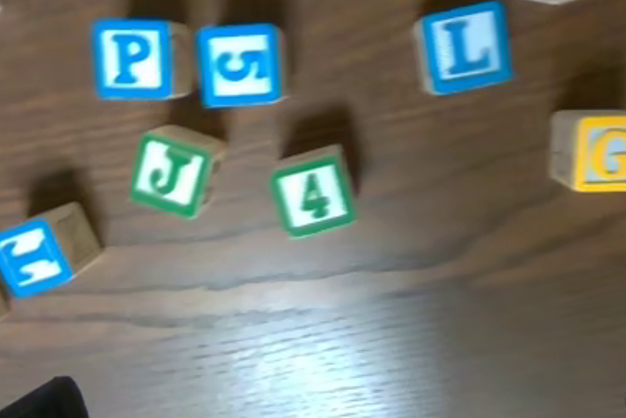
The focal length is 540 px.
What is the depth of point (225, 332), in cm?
27.5
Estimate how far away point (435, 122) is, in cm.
24.4
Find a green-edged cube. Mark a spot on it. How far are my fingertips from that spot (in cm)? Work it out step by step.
Where the fingertips would meet: at (338, 407), depth ≈ 9.5 cm
Green-edged cube: at (308, 180), depth ≈ 22.2 cm
Forward = object depth - fingertip depth = 22.2 - 9.5 = 12.7 cm
Right of the fingertips ≈ -1.2 cm
Down from the fingertips ≈ -4.6 cm
Distance = √(forward² + right² + down²) = √(12.7² + (-1.2)² + (-4.6)²) = 13.6 cm
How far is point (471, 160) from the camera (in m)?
0.25
